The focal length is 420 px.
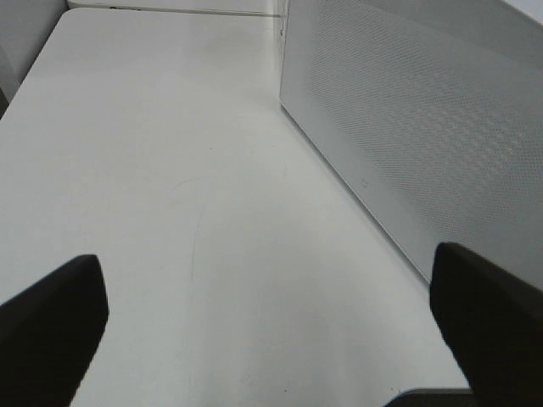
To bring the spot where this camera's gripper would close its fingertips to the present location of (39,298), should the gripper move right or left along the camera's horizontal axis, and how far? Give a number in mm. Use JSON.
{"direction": "left", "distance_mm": 50}

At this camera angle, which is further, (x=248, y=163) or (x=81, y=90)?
(x=81, y=90)

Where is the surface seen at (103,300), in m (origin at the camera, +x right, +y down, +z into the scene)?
(-0.048, 0.033, 0.120)

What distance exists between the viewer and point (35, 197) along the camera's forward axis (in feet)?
1.417

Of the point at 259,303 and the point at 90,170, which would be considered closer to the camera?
the point at 259,303

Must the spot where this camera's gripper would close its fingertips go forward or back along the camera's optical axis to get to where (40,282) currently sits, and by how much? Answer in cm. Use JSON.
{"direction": "back", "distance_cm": 2.1}

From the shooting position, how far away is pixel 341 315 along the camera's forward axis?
1.195 ft

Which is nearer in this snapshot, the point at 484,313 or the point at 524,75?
the point at 484,313

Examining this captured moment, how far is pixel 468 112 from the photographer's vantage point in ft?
0.943

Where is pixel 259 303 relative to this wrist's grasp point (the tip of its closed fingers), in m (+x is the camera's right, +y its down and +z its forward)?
(-0.009, 0.072, 0.246)

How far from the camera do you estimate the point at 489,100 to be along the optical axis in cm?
27.0

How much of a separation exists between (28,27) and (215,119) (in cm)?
31.3

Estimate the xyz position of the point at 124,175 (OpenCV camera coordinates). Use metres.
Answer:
(-0.159, -0.011, 0.459)

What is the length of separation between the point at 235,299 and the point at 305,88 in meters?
0.248

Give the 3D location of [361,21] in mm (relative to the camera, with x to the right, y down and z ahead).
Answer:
(78, -139, 358)

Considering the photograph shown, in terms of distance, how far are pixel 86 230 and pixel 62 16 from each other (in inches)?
17.40

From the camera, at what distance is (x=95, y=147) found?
0.484 m

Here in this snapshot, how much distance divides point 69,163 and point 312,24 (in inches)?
11.89

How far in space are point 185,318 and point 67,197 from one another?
0.186 metres

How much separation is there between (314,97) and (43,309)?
407mm

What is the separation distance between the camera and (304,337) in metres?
0.350

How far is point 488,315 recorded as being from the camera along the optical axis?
0.313ft

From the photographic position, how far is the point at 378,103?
1.214 feet

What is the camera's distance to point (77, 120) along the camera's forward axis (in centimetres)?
51.4

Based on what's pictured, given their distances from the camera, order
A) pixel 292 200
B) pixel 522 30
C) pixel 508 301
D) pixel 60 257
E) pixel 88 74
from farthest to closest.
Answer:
pixel 88 74 > pixel 292 200 > pixel 60 257 > pixel 522 30 > pixel 508 301

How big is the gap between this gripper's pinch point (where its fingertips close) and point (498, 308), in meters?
0.058

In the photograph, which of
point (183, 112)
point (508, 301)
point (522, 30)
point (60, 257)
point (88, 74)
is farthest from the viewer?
point (88, 74)
